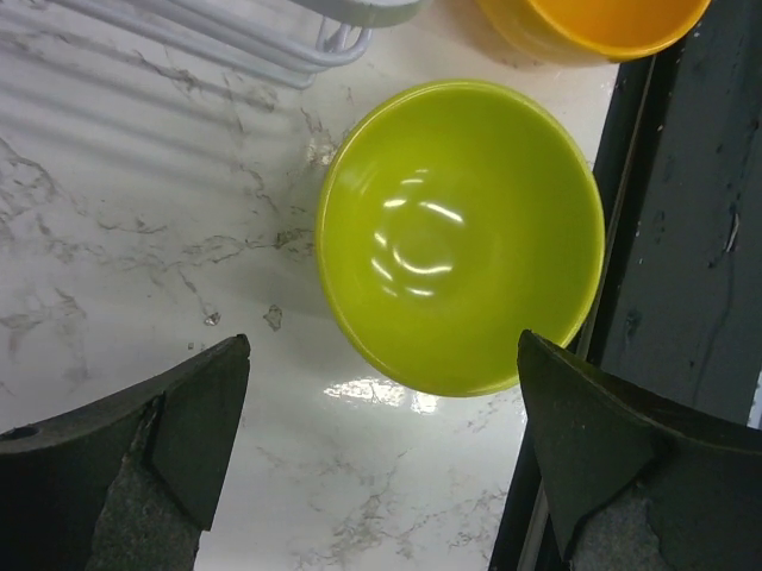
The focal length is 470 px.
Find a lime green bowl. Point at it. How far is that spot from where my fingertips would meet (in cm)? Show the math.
Where the fingertips would meet: at (382, 345), depth: about 14.9 cm
Lime green bowl: at (460, 239), depth: about 20.6 cm
Forward = object depth - fingertip depth = 20.6 - 14.9 = 5.7 cm
Right of the fingertips: about 3.4 cm
Down from the fingertips: about -3.9 cm
Straight-line distance = sqrt(forward^2 + right^2 + down^2) = sqrt(5.7^2 + 3.4^2 + (-3.9)^2) = 7.7 cm
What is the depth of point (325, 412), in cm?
21.2
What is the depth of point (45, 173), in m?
0.17
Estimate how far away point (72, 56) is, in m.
0.18
